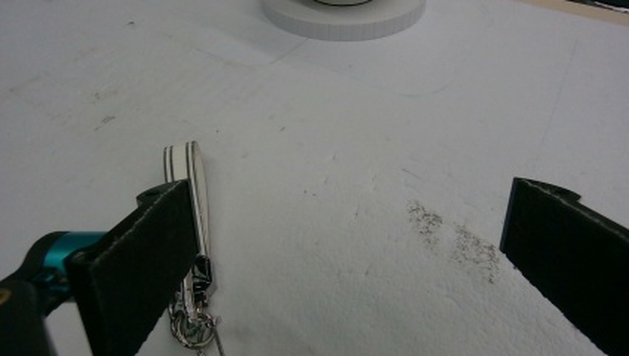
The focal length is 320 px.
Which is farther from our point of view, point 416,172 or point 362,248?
point 416,172

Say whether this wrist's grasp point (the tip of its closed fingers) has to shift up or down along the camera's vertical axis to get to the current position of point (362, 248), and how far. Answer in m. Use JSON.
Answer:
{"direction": "down", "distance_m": 0.029}

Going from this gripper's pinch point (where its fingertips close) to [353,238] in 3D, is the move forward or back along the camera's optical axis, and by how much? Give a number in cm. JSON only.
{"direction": "forward", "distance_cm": 5.5}

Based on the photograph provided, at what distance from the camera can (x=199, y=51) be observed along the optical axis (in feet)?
0.92

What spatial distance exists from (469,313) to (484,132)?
0.397ft

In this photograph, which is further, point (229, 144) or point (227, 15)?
point (227, 15)

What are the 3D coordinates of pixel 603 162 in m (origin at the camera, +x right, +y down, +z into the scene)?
(0.175, -0.009, 0.194)

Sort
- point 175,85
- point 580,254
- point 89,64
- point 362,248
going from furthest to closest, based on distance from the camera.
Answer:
1. point 89,64
2. point 175,85
3. point 362,248
4. point 580,254

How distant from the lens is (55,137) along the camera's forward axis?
21.9 cm

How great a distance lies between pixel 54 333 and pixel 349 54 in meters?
0.26

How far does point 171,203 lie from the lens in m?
0.08

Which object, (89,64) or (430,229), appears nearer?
(430,229)

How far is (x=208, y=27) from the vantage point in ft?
1.00

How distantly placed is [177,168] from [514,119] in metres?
0.22

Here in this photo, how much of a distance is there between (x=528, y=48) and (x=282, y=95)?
0.21 metres

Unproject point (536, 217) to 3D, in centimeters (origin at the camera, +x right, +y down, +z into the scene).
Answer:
(5.6, 1.0, 8.1)

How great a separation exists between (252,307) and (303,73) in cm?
18.1

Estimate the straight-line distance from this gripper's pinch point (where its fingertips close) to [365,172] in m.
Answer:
0.09

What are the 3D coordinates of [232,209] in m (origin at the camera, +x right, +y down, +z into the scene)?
(-0.046, 0.018, 0.180)

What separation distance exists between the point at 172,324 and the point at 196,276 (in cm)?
2.2

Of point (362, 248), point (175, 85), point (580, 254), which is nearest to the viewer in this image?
point (580, 254)

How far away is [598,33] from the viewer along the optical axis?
28.3 centimetres

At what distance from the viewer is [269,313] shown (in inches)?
5.72

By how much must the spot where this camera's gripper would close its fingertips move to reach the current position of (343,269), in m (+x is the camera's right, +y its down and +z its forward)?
(0.005, 0.038, 0.045)

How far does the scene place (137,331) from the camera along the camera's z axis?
0.211 ft

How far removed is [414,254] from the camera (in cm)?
16.1

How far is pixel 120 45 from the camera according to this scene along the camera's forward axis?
11.47 inches
